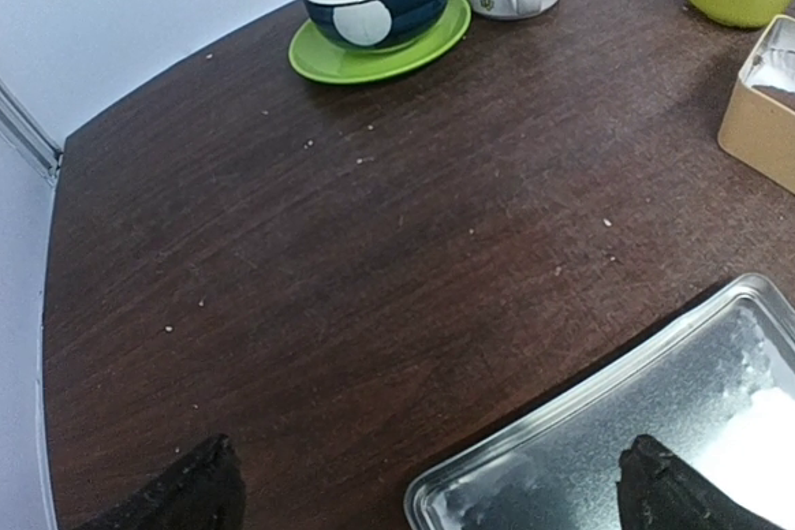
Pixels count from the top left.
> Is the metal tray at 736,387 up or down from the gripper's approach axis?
down
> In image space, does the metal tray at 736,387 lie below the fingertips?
nope
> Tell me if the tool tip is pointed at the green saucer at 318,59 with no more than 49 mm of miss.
nope
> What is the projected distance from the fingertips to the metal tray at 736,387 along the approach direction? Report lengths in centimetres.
5.8 cm
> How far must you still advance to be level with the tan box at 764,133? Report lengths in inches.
5.7 in
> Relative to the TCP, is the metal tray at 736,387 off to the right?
yep
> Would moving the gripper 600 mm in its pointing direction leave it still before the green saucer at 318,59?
nope
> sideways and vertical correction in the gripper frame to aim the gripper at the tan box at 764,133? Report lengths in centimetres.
right by 18.3 cm, up by 5.1 cm
